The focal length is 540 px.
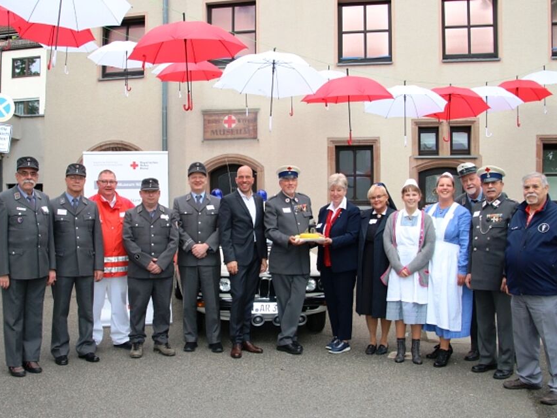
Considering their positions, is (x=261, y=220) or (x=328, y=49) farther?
(x=328, y=49)

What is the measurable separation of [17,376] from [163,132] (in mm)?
8019

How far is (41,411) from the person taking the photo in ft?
14.0

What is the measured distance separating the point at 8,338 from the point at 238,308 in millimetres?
2280

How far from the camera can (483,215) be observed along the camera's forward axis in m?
5.31

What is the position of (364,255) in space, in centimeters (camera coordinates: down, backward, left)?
(51, -596, -95)

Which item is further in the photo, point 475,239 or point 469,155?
point 469,155

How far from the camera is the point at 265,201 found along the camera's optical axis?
20.8 ft

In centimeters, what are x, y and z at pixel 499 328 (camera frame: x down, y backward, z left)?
(118, -527, -217)

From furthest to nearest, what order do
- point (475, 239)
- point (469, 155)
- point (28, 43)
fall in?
point (28, 43) → point (469, 155) → point (475, 239)

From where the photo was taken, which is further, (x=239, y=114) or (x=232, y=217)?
(x=239, y=114)

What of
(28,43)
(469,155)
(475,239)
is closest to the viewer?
(475,239)

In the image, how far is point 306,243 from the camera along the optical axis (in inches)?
233

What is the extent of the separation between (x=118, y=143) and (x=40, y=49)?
1046 inches

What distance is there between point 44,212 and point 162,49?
3.50 m

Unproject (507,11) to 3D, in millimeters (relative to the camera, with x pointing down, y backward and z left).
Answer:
(-4264, -11600, -4933)

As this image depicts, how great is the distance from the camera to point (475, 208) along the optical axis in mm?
5590

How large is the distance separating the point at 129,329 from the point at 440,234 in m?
3.75

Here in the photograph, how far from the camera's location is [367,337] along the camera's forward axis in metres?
6.82

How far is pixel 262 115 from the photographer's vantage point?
39.7ft

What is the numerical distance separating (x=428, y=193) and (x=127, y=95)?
23.5 feet

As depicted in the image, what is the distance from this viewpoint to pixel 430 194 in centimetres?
1193

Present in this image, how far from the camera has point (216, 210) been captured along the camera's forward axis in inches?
243
